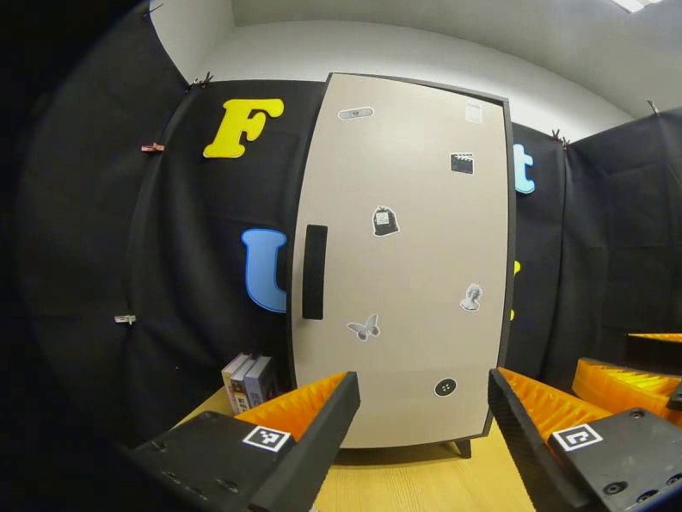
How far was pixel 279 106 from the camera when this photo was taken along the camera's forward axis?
0.972 meters

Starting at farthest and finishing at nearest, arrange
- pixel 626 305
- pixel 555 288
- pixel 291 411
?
pixel 555 288 → pixel 626 305 → pixel 291 411

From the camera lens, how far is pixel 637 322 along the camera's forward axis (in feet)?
1.772

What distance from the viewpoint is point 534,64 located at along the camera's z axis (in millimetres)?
1029

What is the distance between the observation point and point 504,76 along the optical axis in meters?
1.015

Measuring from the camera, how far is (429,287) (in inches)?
16.85

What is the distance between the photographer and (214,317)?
89.8 centimetres

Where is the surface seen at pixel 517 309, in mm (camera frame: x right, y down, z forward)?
(681, 256, 909)

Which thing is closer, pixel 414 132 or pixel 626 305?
pixel 414 132

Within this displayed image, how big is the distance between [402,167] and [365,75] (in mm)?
261

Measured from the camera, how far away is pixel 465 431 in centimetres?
41.3

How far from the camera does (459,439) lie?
41.4cm

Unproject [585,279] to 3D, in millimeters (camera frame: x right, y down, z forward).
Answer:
(1008, 133, 818)

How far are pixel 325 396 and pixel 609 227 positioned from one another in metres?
1.276

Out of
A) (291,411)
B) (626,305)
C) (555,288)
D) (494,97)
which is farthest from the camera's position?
(555,288)

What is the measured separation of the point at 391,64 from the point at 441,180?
110.6cm

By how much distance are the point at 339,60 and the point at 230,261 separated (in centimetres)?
113.5

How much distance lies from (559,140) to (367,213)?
50.55 inches

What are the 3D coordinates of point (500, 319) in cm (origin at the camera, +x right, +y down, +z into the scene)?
(27.1, 13.3, 41.2)

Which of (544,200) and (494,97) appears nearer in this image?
(494,97)

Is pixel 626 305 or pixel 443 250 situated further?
pixel 626 305

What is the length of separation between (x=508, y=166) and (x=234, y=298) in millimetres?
909

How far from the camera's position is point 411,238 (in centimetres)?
43.2
